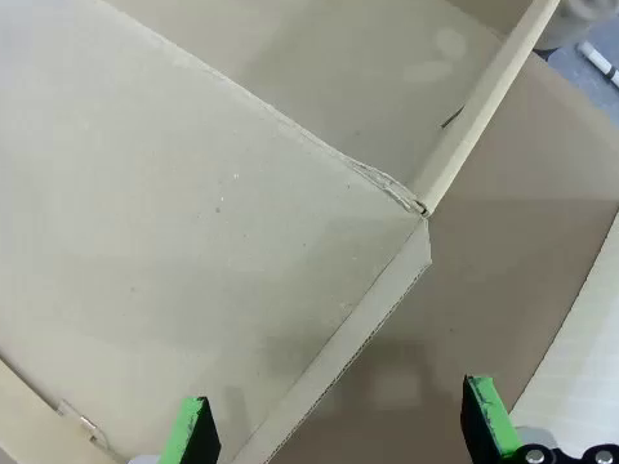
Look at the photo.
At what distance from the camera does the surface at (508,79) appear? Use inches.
Maybe 6.7 inches.
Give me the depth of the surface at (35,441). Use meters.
It's 0.207 meters away.
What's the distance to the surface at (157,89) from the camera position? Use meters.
0.155 meters from the camera.
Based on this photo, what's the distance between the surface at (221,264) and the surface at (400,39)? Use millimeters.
Straight line: 222 millimeters.
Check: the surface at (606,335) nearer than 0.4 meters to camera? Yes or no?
yes
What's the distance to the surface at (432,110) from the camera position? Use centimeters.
The surface at (432,110) sits about 29.3 centimeters away.
